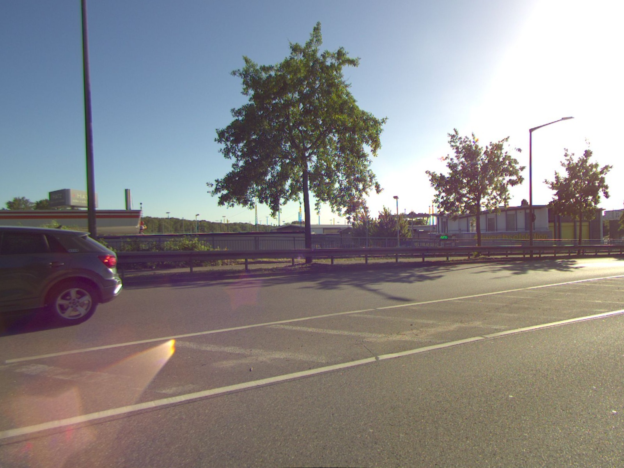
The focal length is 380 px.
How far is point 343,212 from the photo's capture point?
18.4 metres

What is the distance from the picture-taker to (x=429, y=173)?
23951 mm

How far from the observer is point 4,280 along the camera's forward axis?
5.78 m

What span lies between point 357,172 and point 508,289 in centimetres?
937

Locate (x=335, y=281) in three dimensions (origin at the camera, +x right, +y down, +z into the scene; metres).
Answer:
(0.72, 1.38, 11.50)

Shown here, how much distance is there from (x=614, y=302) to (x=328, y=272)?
8.41 m

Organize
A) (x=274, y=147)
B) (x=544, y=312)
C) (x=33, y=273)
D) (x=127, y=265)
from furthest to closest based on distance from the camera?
(x=274, y=147), (x=544, y=312), (x=127, y=265), (x=33, y=273)

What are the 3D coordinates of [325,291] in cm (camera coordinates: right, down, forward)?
(34, 141, 971)

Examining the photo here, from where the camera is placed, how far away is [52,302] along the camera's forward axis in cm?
613

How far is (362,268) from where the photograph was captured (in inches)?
630

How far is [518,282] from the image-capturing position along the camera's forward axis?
12378 millimetres

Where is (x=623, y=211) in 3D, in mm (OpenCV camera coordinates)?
(29553, -2082, 35328)

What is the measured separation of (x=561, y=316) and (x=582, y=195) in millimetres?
26711

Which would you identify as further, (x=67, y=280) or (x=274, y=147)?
(x=274, y=147)

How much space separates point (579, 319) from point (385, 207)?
141 feet

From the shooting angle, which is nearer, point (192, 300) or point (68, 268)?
point (68, 268)

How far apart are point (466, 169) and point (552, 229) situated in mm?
34533

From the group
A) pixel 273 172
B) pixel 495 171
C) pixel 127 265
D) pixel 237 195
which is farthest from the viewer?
pixel 495 171

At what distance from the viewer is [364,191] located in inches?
711

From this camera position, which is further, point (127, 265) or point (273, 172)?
point (273, 172)

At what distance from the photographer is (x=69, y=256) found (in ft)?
20.8

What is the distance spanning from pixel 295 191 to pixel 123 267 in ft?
42.5

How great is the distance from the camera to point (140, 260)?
6847 millimetres
